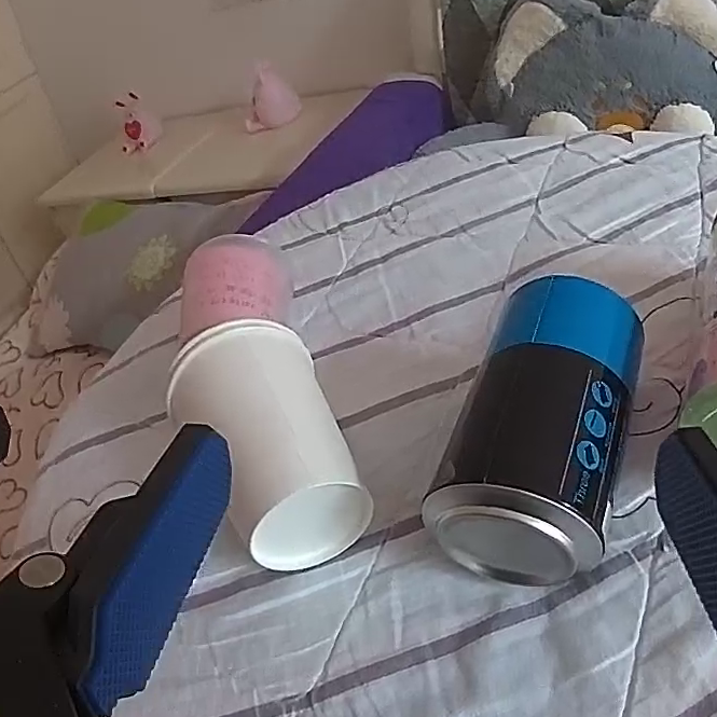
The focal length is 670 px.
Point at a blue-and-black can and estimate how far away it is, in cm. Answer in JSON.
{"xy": [514, 505], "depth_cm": 19.9}
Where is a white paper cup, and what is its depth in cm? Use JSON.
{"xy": [245, 378], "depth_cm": 26.7}
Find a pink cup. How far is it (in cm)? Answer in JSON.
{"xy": [238, 276], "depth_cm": 35.4}
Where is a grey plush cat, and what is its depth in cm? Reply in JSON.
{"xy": [670, 67], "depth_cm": 88.5}
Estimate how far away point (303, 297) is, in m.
0.42
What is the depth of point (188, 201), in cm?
134.4
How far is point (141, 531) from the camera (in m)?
0.08
